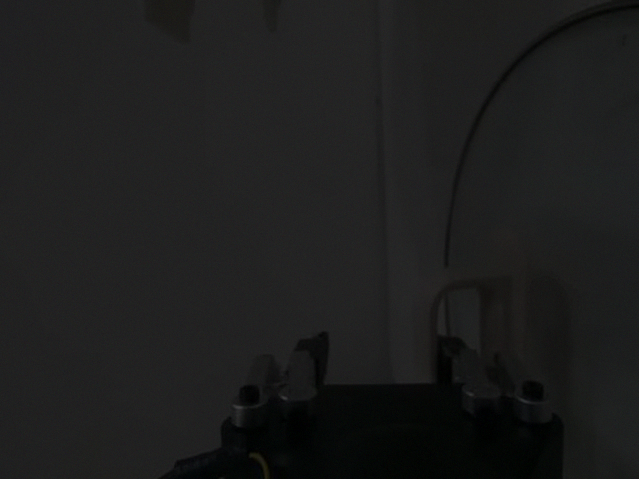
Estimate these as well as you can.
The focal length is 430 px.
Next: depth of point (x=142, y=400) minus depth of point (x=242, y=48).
My estimate is 8.1 cm.
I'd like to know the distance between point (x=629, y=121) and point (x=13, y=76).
Estimated: 61.3 cm.
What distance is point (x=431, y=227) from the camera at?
About 37.5 cm from the camera.
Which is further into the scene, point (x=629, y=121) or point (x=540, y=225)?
Point (x=540, y=225), I'd say.
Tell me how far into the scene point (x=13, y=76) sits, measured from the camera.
Looks like 52.0 cm.
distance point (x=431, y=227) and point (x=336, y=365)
~31.4 cm
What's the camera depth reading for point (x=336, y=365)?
I'd estimate 61.3 cm.
